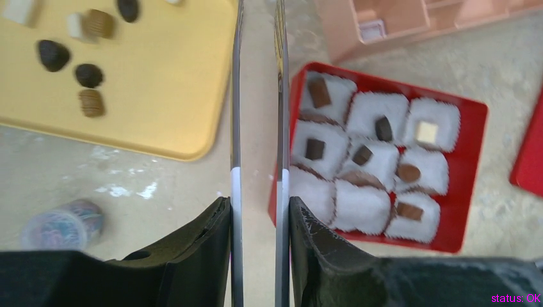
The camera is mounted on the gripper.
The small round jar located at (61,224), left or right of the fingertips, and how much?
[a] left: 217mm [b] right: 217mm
[a] left: 217mm
